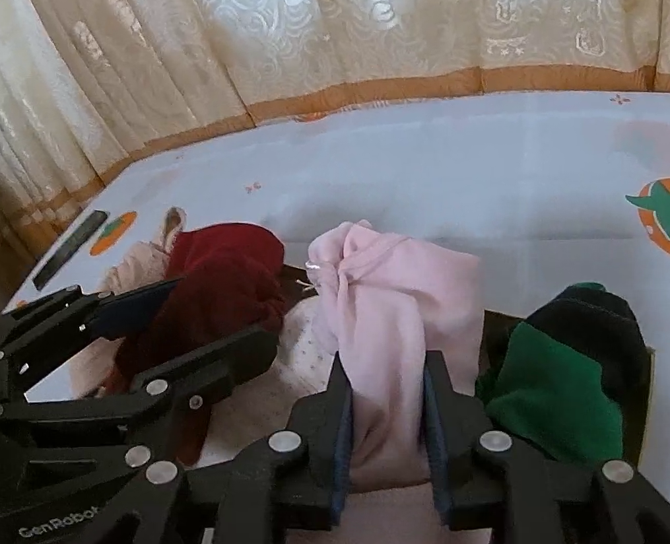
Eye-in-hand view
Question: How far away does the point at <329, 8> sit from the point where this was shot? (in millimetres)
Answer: 368

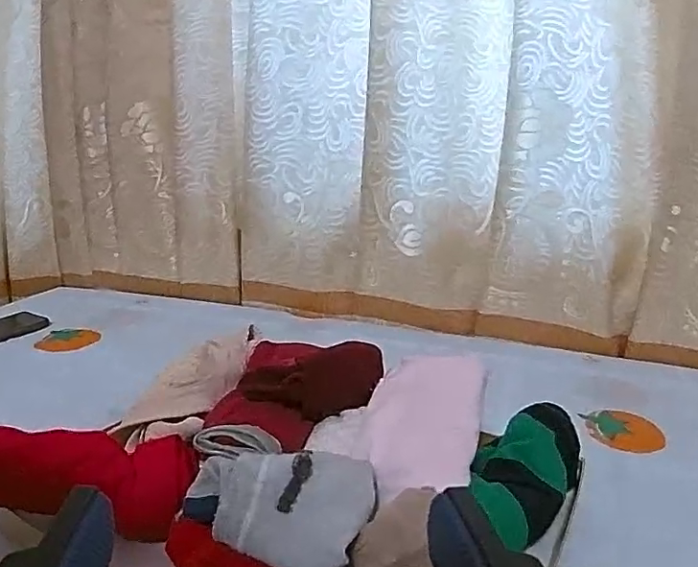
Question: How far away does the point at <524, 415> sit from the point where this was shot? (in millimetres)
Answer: 367

